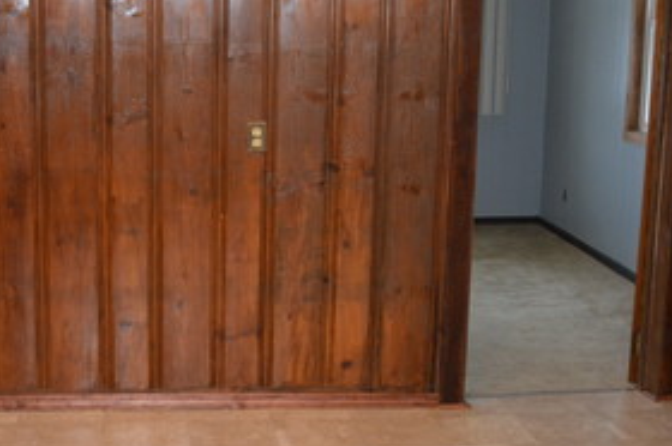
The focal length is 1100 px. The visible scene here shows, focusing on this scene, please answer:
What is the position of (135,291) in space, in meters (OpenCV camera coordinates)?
(-0.82, 0.28, 4.45)

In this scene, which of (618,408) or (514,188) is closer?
(618,408)

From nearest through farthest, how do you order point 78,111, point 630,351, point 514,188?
point 78,111 < point 630,351 < point 514,188

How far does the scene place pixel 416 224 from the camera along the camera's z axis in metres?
4.57

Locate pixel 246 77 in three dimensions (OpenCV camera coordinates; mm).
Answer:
(-361, -581, 4371)

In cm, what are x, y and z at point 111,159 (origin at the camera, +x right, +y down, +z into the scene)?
(-90, -25, 435)

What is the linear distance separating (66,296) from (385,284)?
1313 mm

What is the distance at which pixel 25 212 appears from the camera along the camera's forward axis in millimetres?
4350

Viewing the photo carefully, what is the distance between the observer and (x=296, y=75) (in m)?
4.40

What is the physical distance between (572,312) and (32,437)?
3.22m

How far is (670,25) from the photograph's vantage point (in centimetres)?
465

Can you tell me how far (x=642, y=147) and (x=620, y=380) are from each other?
227 cm

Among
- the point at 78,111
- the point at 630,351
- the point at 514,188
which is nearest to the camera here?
the point at 78,111

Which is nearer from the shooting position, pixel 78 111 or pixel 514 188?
pixel 78 111

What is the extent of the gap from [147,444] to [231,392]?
54 cm

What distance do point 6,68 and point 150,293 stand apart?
1067 mm

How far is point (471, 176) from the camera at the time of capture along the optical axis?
4514 millimetres

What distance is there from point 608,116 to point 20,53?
173 inches

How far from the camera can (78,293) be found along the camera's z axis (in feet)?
14.5

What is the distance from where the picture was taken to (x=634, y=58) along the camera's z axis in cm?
696

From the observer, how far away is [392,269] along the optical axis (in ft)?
15.0

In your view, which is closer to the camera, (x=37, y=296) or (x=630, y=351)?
(x=37, y=296)

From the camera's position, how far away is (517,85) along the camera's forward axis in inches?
341
